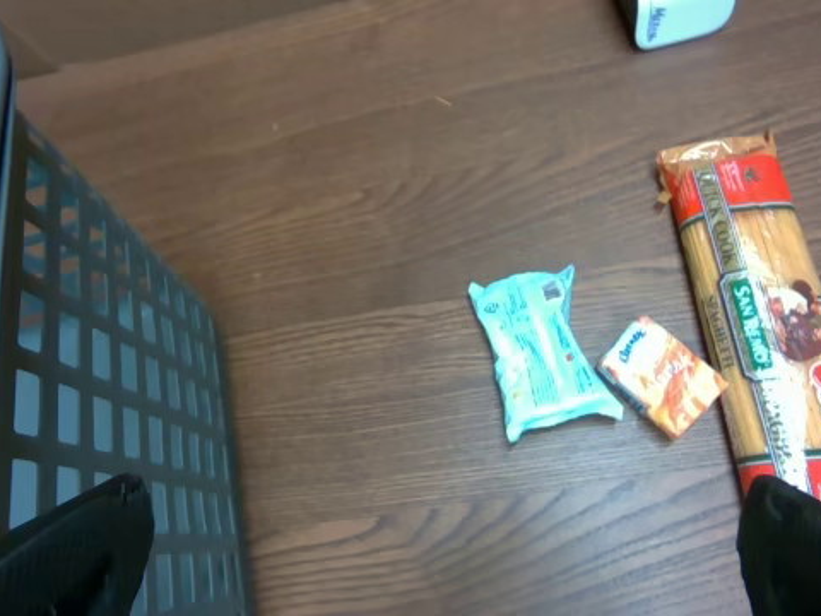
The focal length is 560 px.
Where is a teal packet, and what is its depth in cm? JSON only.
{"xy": [555, 392], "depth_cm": 39.1}
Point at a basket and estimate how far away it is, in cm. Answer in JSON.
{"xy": [55, 361], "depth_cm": 23.8}
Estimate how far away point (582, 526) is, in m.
0.384
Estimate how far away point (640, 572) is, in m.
0.368
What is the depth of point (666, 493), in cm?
38.3
